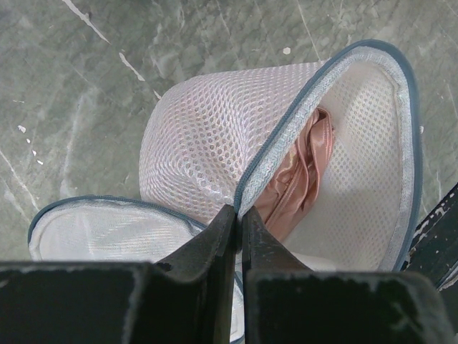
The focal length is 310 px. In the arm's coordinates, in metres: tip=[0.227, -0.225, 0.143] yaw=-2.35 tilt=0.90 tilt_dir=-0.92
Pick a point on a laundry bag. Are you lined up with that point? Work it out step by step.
Laundry bag: at (230, 118)
Spot straight below the gripper: (221, 193)
Error right in the picture: about -0.004 m
Error up in the picture: about 0.047 m
Picture right, in the arm's axes = (cos(yaw), sin(yaw)) = (cos(-2.35), sin(-2.35)) = (-0.703, -0.711)
Picture up, in the arm's axes = (-sin(yaw), cos(yaw)) = (0.711, -0.703)
Move = error right * picture right + error up * picture up = -0.004 * (-0.703, -0.711) + 0.047 * (0.711, -0.703) = (0.036, -0.030) m
Target = tip + move = (0.227, -0.225) + (0.036, -0.030) = (0.263, -0.255) m
Distance to move = sqrt(0.036^2 + (-0.030)^2) = 0.047 m
Lined up (within 0.02 m)? 0.047 >= 0.02, so no
